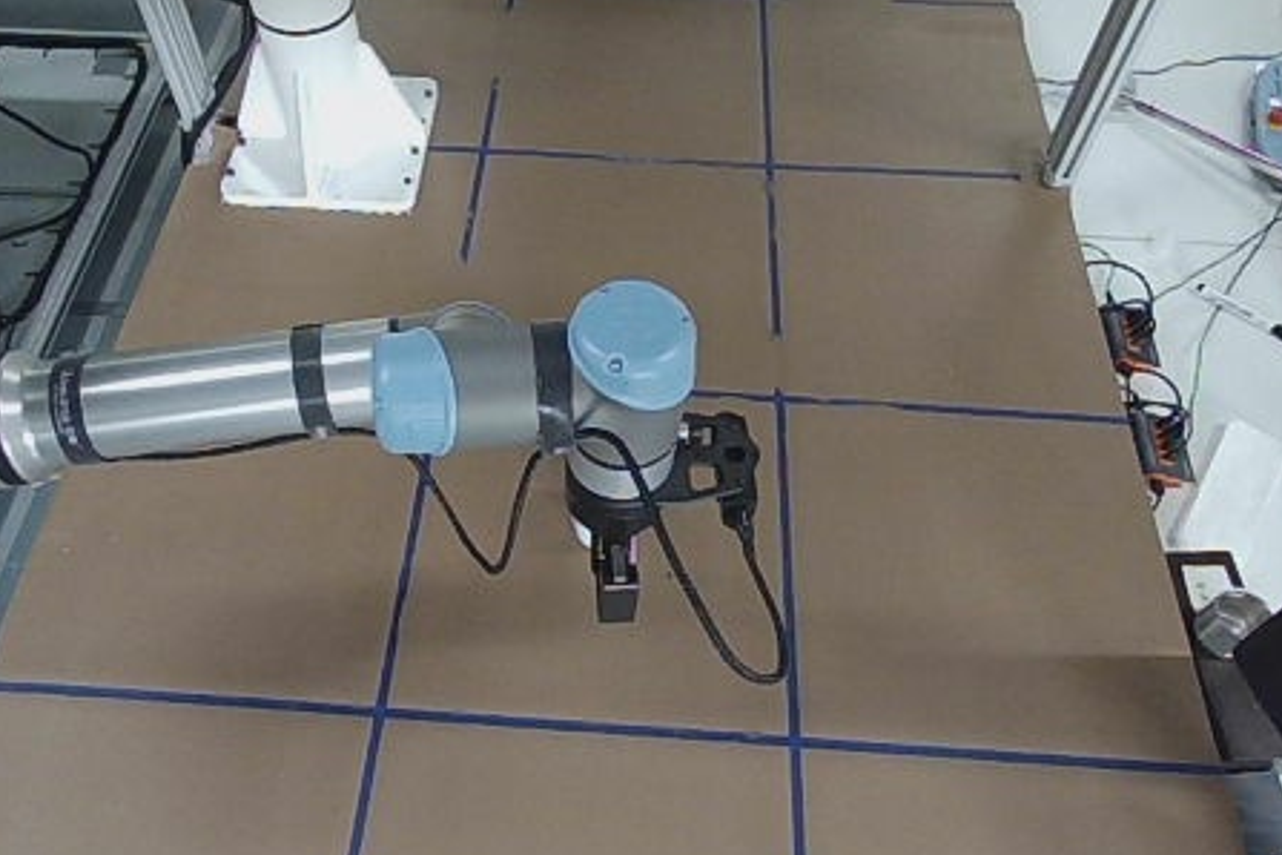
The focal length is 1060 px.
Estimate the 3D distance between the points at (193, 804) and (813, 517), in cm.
67.9
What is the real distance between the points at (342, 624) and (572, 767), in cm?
27.6
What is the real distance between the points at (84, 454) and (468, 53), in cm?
108.0
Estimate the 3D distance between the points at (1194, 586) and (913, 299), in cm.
45.2
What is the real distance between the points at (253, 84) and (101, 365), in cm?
79.1
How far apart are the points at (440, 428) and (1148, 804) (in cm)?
78.3
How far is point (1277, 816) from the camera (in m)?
1.03
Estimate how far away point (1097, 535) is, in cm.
113.8
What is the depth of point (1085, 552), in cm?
112.1
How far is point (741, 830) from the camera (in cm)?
96.2
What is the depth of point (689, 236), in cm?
139.2
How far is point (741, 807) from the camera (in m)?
0.97
